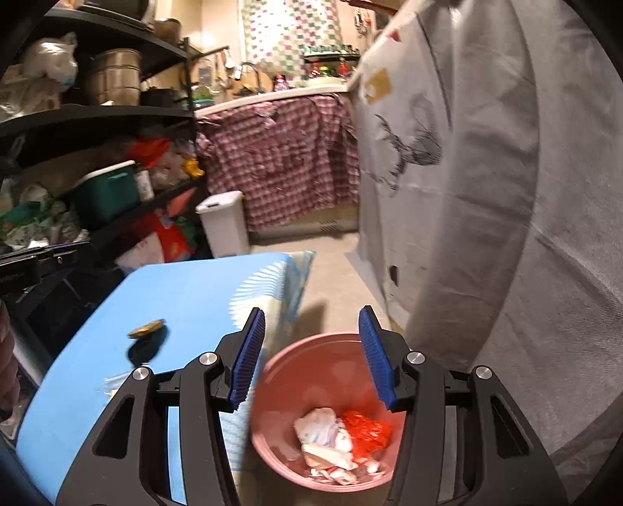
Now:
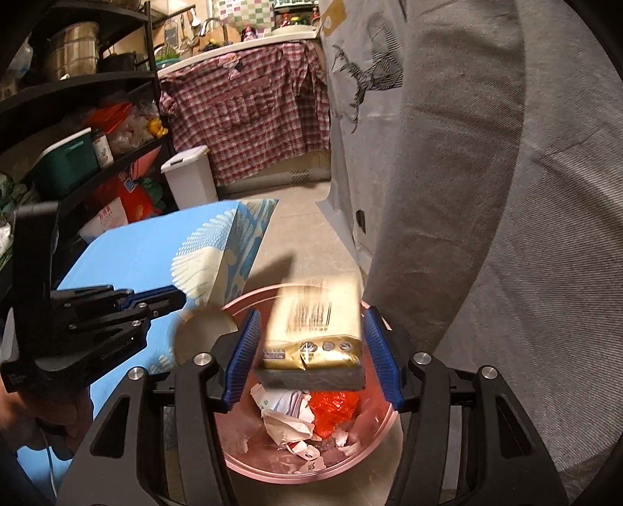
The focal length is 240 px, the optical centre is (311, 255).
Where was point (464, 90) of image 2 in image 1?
[493, 184]
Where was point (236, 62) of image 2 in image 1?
[273, 111]
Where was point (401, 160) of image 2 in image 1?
[442, 236]
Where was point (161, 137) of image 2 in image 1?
[196, 177]
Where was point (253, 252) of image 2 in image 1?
[297, 301]
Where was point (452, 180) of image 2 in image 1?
[480, 253]
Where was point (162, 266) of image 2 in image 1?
[220, 309]
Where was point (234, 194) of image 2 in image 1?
[264, 240]
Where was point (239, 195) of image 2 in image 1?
[269, 241]
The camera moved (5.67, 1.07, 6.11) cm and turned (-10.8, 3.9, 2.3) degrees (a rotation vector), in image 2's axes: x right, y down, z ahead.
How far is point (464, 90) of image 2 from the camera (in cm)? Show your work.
In image 1: (493, 184)
Lens distortion: too large to triangulate
Depth by eye: about 12.1 cm
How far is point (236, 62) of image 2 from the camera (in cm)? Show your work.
In image 1: (273, 111)
Lens distortion: too large to triangulate
Depth by eye: about 80.2 cm
